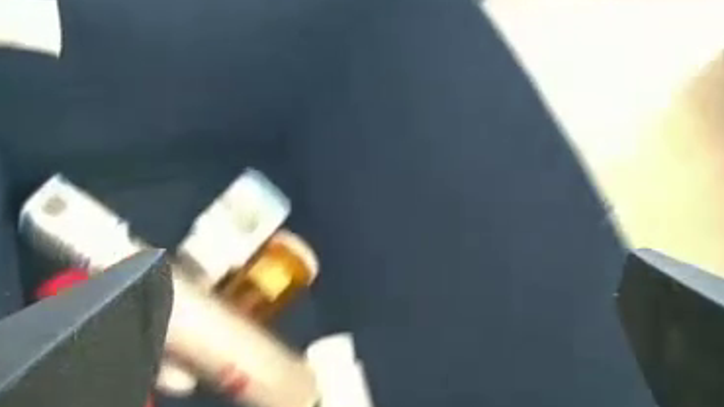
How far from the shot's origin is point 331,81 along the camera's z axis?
1.478 feet

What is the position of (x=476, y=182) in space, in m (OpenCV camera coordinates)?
(0.066, -0.012, 0.371)

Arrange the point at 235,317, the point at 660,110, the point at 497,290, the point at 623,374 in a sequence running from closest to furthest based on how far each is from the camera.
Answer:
1. the point at 623,374
2. the point at 497,290
3. the point at 235,317
4. the point at 660,110

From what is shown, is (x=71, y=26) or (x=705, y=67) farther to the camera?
(x=705, y=67)

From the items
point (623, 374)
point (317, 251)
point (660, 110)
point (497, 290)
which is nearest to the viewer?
point (623, 374)

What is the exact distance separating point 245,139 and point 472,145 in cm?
20.0

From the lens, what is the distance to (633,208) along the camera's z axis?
6.591 feet

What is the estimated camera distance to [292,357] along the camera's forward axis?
0.443 m

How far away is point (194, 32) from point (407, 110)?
13.9 centimetres

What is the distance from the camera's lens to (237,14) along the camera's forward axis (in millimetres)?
376

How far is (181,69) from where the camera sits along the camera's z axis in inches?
15.62

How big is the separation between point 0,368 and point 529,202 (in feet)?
1.007

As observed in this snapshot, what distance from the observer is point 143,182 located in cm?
48.5

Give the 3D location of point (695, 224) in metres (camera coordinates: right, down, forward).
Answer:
(1.086, 0.065, 2.088)

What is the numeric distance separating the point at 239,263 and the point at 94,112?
14.4 cm

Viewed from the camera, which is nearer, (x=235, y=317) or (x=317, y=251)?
(x=235, y=317)

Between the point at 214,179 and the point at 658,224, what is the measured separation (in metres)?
1.839

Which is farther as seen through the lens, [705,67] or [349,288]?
[705,67]

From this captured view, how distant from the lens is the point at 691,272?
0.313 ft

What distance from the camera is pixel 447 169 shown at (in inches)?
15.21

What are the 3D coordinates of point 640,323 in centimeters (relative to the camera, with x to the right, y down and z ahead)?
(4.4, 1.9, 10.3)

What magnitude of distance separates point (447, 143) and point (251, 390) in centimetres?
20.2

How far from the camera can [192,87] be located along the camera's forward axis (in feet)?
1.367
